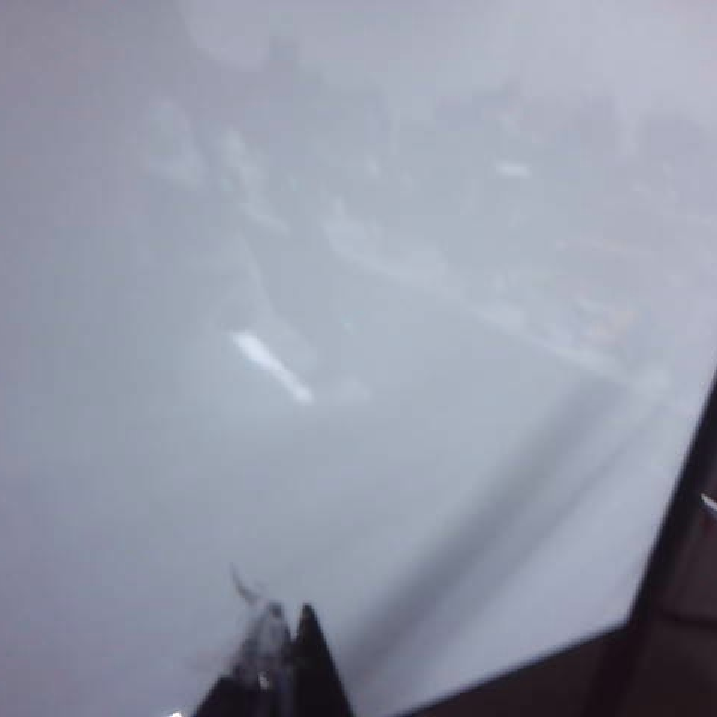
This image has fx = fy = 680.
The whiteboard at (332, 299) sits 37 cm from the gripper's fingertips.
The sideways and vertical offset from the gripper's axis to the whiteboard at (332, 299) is 1 cm to the left and 10 cm down.
